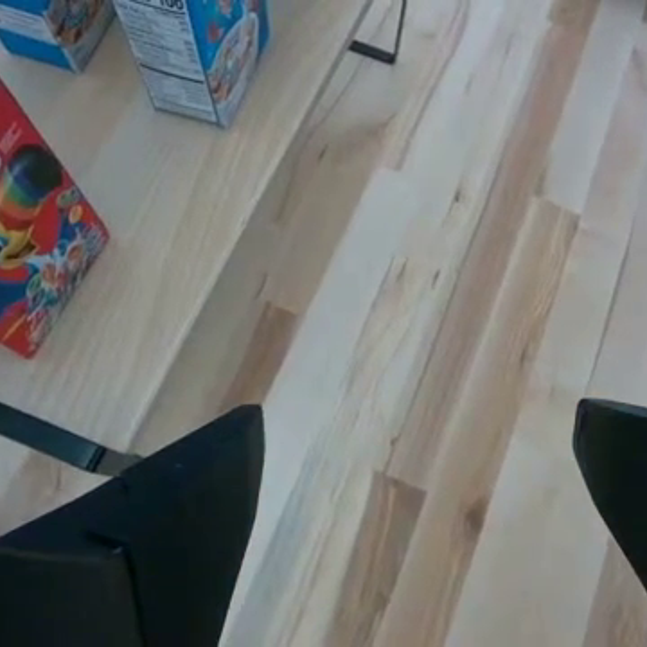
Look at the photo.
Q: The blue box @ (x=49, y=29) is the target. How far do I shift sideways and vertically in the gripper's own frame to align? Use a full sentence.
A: The in-plane displacement from the gripper axis to the blue box @ (x=49, y=29) amounts to 17.0 centimetres left and 9.8 centimetres up.
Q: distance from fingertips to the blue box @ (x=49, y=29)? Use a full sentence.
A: The distance separating the blue box @ (x=49, y=29) from the fingertips is 30.0 centimetres.
